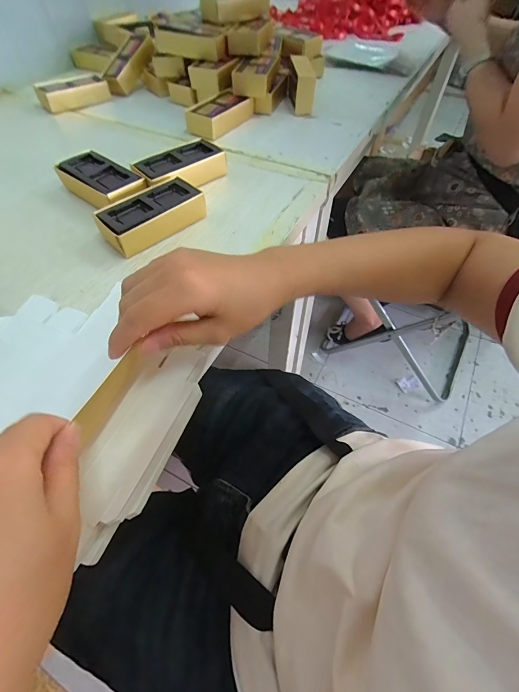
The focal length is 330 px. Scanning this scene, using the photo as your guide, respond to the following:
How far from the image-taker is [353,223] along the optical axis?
75.7 cm

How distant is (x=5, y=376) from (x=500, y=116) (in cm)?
76.4

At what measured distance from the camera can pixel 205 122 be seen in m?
0.522

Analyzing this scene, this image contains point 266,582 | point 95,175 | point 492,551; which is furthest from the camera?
point 95,175

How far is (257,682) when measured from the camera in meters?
0.269

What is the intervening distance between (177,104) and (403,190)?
0.536m

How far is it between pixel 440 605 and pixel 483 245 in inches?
10.21

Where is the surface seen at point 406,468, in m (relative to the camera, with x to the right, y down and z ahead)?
(0.129, 0.107, 0.292)

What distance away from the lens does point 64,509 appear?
146mm

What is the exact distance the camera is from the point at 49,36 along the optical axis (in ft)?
2.303

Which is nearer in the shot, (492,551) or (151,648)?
(492,551)

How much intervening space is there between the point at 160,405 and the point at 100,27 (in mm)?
952

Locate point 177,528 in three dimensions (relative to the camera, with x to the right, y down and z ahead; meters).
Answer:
(-0.086, 0.193, 0.352)

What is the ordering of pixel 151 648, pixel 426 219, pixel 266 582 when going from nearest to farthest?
pixel 266 582 < pixel 151 648 < pixel 426 219

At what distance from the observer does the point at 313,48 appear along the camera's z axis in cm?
65.9

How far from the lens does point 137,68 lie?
0.631m

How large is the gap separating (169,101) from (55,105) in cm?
19.8

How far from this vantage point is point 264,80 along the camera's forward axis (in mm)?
528

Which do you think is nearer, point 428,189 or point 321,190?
point 321,190

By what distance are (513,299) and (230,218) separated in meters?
0.307

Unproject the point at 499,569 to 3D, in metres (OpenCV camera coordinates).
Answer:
(0.119, 0.111, 0.166)

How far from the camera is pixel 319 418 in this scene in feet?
1.329

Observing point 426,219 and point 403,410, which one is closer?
point 426,219
